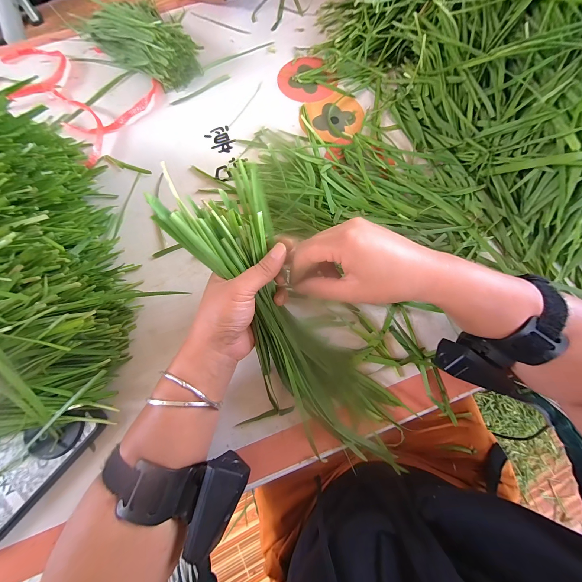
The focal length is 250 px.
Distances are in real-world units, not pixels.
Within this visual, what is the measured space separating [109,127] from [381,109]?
1.332ft

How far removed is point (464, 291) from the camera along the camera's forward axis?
0.194 meters

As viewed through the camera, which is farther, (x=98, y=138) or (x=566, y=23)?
(x=98, y=138)

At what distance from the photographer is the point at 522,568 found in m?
0.165

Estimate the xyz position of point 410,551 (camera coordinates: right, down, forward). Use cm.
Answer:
(9.3, 20.3, 19.4)

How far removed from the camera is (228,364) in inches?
8.87

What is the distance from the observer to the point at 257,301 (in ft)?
0.753

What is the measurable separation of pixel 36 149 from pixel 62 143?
50 millimetres

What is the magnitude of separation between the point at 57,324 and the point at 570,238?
536mm

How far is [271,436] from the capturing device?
25.9 cm

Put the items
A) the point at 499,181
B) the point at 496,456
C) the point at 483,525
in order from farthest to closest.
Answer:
the point at 496,456, the point at 499,181, the point at 483,525

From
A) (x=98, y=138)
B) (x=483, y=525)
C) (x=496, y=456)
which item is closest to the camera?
(x=483, y=525)

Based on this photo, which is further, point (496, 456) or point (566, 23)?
point (496, 456)

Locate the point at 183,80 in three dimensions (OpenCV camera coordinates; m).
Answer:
(-0.169, -0.331, 0.391)

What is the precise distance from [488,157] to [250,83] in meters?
0.360

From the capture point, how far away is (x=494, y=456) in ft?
1.356

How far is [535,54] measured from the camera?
0.260 m

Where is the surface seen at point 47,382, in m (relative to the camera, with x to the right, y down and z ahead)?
(-0.243, 0.092, 0.249)

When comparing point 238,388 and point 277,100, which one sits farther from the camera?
point 277,100

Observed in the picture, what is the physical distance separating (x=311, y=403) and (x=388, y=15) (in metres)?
0.539

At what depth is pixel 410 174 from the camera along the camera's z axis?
332 millimetres

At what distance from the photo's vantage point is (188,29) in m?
0.443

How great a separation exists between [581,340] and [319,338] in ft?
0.693
